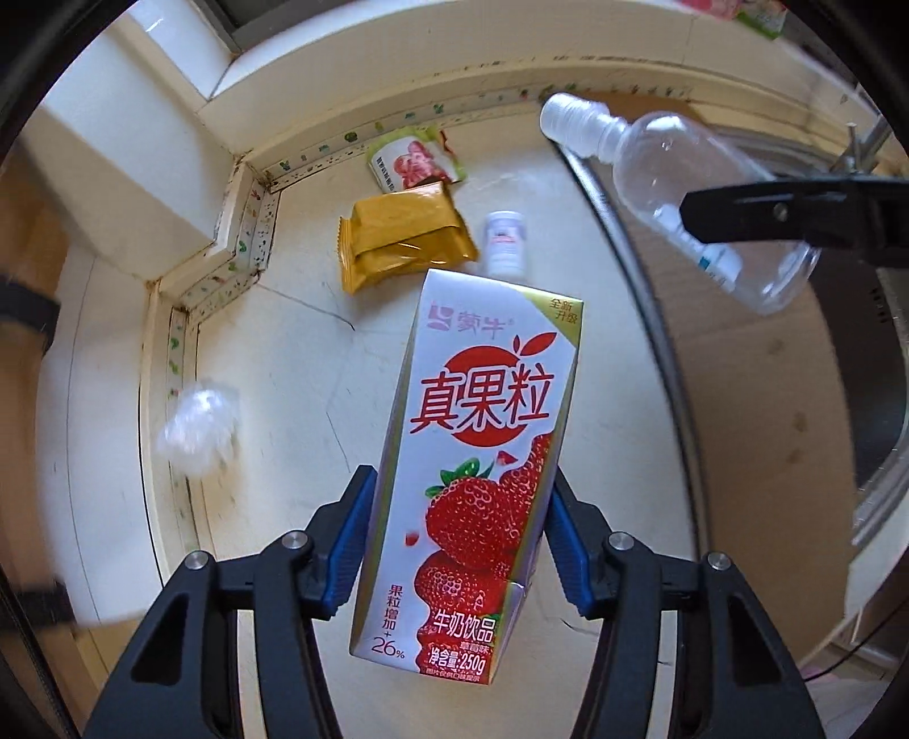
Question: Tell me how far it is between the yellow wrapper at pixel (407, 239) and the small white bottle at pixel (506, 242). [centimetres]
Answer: about 5.9 centimeters

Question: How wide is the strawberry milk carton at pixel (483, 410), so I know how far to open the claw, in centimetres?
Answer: about 5.0 centimeters

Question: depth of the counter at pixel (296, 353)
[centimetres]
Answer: about 21.5 centimeters

